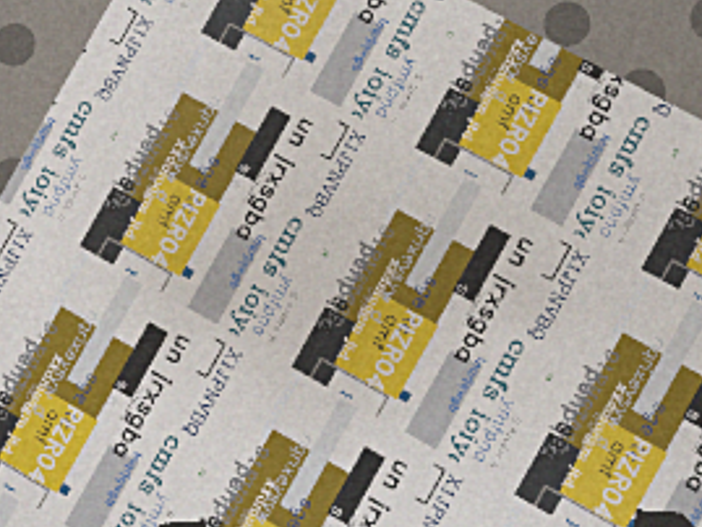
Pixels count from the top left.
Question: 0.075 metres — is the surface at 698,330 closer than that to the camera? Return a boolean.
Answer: False

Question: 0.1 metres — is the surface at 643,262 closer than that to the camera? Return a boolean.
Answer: False

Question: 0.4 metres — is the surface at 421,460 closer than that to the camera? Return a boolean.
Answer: True

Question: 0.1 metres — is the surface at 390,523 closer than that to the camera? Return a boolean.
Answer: False

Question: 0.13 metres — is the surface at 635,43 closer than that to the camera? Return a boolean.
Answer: False

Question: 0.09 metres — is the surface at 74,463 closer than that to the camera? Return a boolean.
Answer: False

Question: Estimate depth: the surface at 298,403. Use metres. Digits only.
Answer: 0.187

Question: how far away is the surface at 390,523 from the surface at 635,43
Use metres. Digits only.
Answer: 0.141

